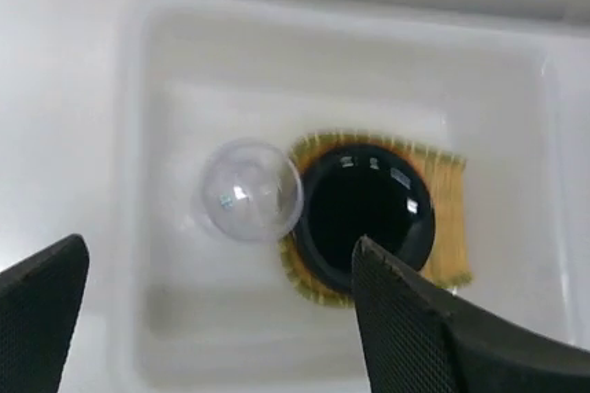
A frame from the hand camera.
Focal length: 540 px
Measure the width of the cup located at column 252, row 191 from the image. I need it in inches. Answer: 3.7 inches.
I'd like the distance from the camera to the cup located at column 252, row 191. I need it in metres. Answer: 0.523 metres.
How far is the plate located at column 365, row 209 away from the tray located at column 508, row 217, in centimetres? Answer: 14.5 centimetres.
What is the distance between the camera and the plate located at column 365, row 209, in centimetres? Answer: 51.3 centimetres.
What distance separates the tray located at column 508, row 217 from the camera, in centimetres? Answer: 52.6 centimetres.
